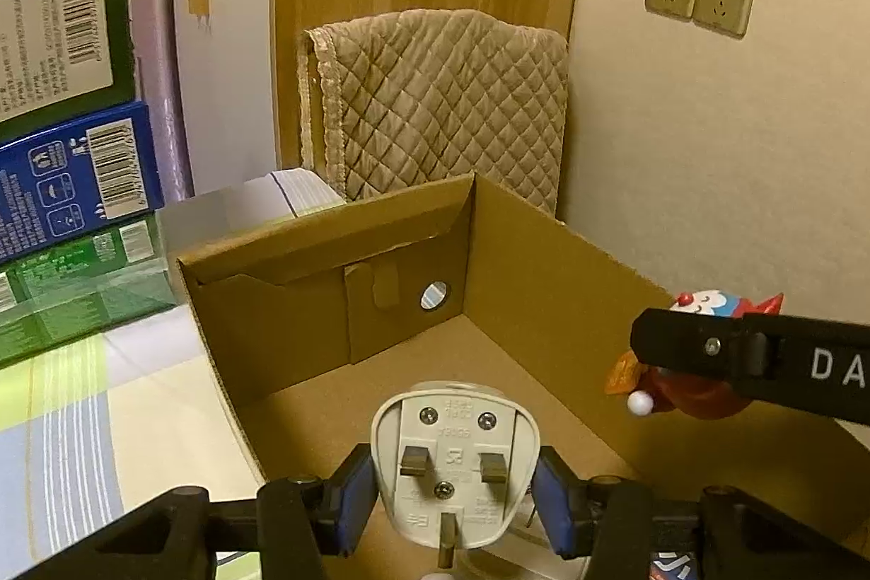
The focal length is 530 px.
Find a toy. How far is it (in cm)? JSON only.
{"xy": [652, 387], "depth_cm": 17.9}
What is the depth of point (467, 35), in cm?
61.9
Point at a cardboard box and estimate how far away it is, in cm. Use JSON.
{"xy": [314, 324], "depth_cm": 34.4}
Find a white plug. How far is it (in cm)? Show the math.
Location: (455, 452)
Edge pixels: (415, 386), (499, 537)
Span in the image = √((499 − 415)² + (537 − 386)²) = 173 px
Physical span ≈ 4.6 cm
Distance = focal length × physical span / span in the image = 530 × 4.6 / 173 = 14.1 cm
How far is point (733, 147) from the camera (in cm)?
64.2
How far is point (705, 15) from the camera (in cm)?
58.3
